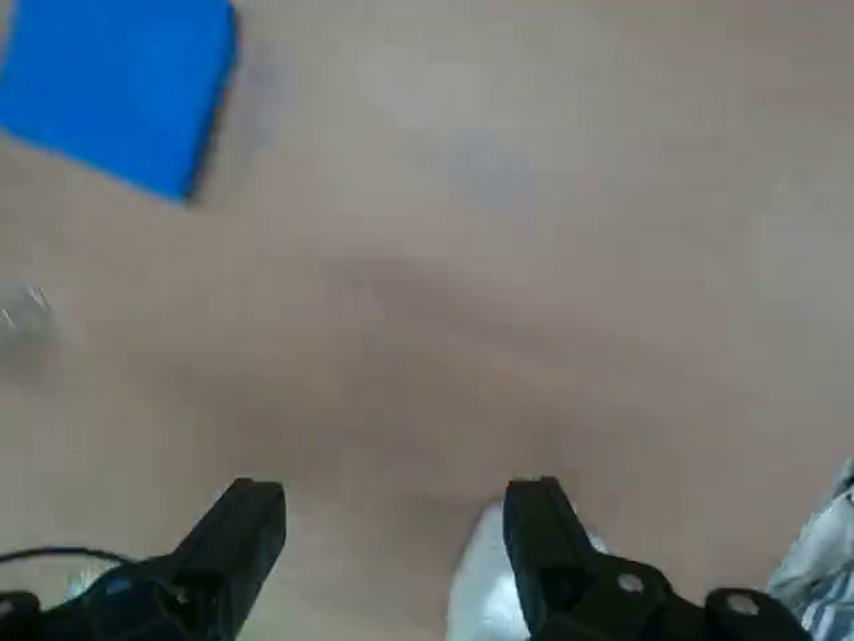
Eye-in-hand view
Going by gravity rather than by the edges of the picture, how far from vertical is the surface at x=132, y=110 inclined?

89 degrees

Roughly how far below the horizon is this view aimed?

76 degrees

